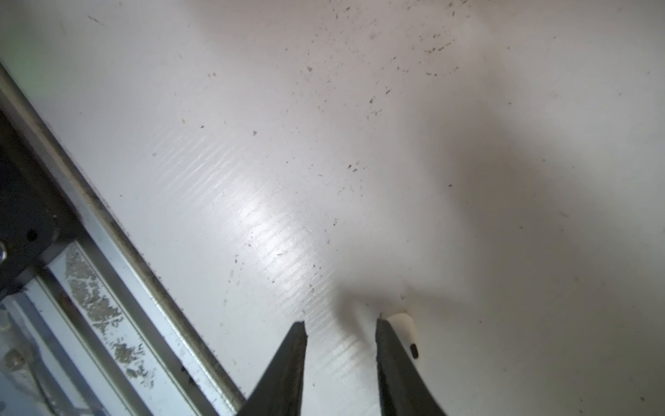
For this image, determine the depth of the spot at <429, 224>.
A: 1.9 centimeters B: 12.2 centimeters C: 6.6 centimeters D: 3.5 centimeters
B
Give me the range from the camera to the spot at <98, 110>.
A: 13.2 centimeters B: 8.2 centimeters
A
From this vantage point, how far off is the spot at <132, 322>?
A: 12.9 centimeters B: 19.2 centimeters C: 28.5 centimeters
A
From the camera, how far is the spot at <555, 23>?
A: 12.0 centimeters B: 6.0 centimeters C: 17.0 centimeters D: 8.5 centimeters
A
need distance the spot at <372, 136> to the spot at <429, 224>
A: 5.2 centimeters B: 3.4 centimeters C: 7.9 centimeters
A
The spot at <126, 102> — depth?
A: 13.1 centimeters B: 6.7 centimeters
A
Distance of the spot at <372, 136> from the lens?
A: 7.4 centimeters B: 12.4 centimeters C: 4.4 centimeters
B
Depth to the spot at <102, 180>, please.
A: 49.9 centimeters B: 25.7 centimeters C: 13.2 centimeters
C
